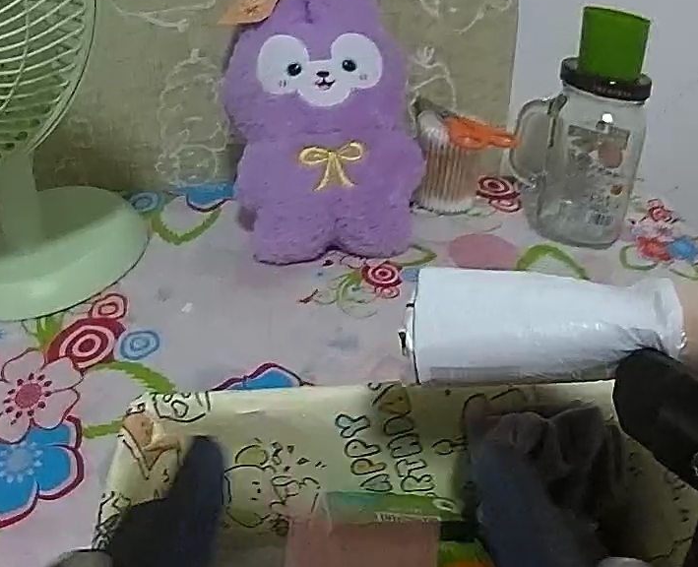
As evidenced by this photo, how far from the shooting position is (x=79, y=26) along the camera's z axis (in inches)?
11.04

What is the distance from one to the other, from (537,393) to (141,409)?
0.431ft

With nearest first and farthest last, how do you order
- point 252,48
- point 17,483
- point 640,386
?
1. point 640,386
2. point 17,483
3. point 252,48

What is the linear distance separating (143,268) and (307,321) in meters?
0.14

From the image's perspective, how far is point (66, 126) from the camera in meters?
0.49

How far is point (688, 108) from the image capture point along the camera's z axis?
1.838 ft

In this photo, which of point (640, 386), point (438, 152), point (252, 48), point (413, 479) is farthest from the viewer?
point (438, 152)

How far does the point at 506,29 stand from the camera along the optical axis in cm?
49.7

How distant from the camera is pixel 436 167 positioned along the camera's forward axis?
0.48 meters

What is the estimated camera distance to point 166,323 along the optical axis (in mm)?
379

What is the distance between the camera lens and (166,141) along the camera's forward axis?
0.52 metres

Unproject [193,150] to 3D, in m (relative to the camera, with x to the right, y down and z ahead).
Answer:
(-0.140, -0.120, 0.526)

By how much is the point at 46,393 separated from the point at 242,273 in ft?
0.54

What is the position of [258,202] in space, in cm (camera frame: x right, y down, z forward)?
(-6.4, -5.7, 42.3)

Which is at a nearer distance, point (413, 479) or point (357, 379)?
point (413, 479)

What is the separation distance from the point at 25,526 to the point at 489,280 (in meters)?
0.25

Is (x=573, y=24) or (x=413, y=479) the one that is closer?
(x=413, y=479)

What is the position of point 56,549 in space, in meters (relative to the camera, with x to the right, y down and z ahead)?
(-0.137, 0.124, 0.240)

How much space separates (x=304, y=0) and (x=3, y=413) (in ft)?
1.20

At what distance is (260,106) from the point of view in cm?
41.4

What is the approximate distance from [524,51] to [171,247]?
0.35m

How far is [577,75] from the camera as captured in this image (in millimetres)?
402

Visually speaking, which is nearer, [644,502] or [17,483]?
[644,502]
